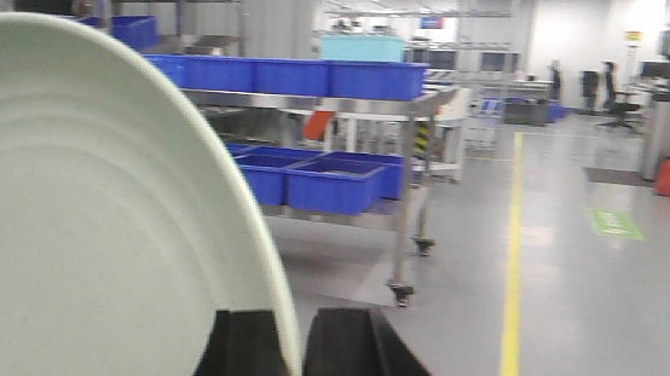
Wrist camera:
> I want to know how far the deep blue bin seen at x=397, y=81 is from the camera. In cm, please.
239.3 centimetres
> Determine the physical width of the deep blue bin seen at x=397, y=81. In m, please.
0.139 metres
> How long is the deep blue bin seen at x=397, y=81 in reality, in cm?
37.5 centimetres
